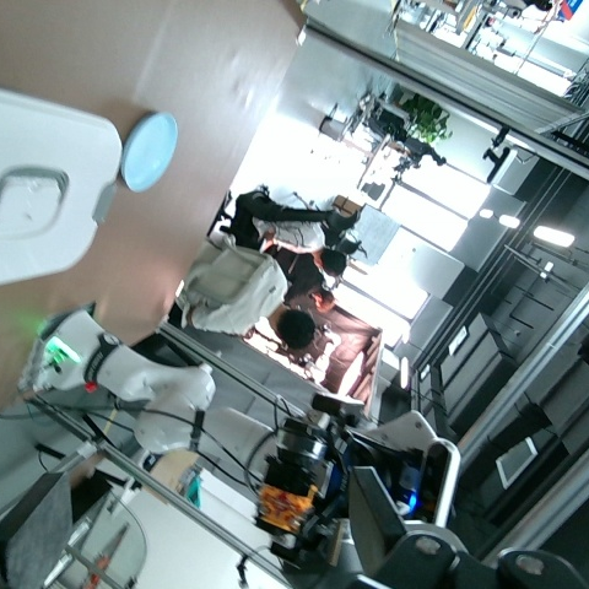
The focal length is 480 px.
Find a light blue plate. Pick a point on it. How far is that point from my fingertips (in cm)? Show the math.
Where the fingertips would meet: at (213, 479), depth ≈ 16.4 cm
Light blue plate: at (150, 146), depth ≈ 103.9 cm
Forward = object depth - fingertip depth = 103.9 - 16.4 = 87.5 cm
Right of the fingertips ≈ -19.3 cm
Down from the fingertips ≈ -39.8 cm
Straight-line distance = sqrt(forward^2 + right^2 + down^2) = sqrt(87.5^2 + (-19.3)^2 + (-39.8)^2) = 98.0 cm
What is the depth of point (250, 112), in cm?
148.6
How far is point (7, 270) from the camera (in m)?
0.618
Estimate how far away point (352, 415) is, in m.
0.441
